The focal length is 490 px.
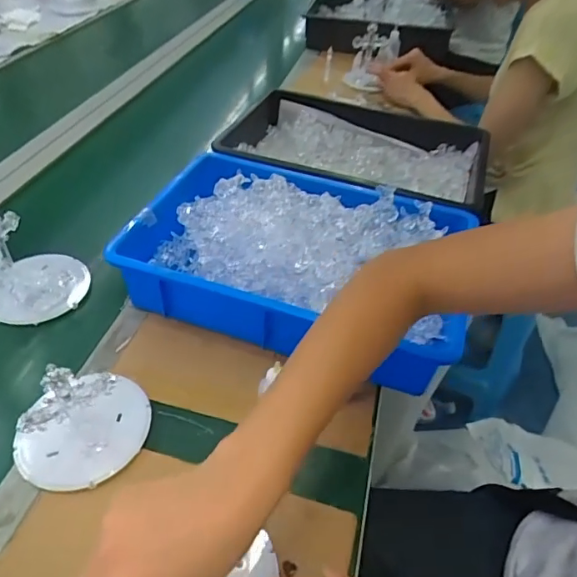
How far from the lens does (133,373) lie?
568 mm

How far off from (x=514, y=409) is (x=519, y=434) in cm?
29.7

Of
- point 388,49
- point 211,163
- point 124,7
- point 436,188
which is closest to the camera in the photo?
point 211,163

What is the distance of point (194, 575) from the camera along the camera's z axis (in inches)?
10.17

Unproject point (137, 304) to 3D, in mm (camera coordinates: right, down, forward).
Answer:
(-197, 21, 644)

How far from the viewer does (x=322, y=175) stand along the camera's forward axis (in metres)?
0.70

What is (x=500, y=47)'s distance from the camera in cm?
157.5

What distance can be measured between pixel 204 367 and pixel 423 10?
3.998 feet

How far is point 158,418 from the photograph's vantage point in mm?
521

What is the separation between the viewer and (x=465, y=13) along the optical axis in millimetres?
1425

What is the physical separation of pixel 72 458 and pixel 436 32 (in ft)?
4.41

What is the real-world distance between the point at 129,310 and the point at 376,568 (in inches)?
16.96

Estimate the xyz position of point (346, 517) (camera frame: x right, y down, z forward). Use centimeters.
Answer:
(5.3, 21.1, 45.4)

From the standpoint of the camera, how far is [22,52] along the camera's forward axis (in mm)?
1328

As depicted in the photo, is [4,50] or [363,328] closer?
[363,328]

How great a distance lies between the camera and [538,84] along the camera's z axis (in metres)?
0.83

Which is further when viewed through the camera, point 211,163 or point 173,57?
point 173,57

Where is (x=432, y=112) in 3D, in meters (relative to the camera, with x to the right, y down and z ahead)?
(0.318, -0.390, 1.086)

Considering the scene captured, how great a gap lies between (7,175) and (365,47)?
0.82m

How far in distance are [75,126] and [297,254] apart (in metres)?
0.73

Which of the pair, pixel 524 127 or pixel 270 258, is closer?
pixel 270 258

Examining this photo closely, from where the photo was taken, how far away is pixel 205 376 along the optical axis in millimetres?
569

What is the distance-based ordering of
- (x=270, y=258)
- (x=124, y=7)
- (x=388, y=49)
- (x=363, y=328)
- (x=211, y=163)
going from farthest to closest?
(x=124, y=7) → (x=388, y=49) → (x=211, y=163) → (x=270, y=258) → (x=363, y=328)
